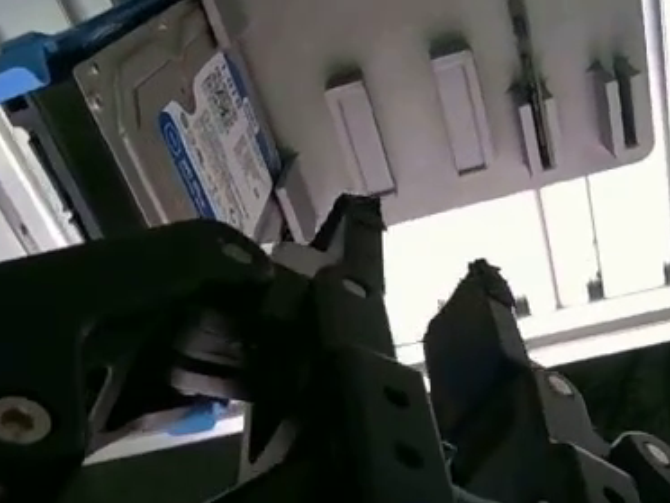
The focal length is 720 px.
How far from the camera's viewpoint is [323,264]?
119 millimetres

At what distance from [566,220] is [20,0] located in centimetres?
27.1

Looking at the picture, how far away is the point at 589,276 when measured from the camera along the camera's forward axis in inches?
14.59

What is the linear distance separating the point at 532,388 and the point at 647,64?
0.798 ft

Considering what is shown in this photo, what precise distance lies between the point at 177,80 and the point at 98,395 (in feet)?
0.544

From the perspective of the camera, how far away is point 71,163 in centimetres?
18.9

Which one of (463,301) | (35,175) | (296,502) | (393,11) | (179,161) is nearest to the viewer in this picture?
(296,502)

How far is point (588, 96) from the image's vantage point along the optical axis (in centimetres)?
31.7

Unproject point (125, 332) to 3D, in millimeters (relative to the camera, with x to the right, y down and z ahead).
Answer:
(-26, 10, 91)

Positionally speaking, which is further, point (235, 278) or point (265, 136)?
point (265, 136)

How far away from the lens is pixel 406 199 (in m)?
0.346

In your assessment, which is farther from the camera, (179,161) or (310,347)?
(179,161)

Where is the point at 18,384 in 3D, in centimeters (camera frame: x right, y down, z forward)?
(-3.1, 1.3, 7.0)

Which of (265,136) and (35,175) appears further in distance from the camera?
(35,175)

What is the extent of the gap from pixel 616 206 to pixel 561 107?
0.212ft

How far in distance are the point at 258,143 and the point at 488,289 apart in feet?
0.609

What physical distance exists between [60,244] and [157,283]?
1.030 ft

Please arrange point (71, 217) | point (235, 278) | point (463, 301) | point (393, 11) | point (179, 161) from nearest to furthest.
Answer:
point (235, 278)
point (463, 301)
point (71, 217)
point (179, 161)
point (393, 11)

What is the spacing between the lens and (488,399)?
12.2cm

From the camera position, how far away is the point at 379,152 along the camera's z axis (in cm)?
32.8

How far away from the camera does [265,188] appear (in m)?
0.302

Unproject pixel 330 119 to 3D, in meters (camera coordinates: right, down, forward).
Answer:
(-0.002, -0.059, 0.329)

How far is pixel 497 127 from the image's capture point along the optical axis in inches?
12.78
